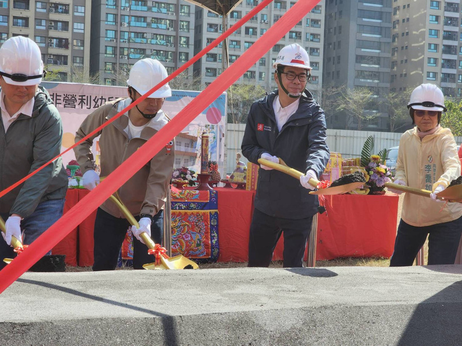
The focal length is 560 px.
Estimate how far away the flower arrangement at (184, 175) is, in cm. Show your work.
Opposite edges: (171, 176), (196, 176)
Actual size ≈ 25.2 cm
Size in the image = 196 − 171 = 25 px
Distance from the camera = focal length × actual size / size in the image = 560 × 25.2 / 25 = 564.5 cm
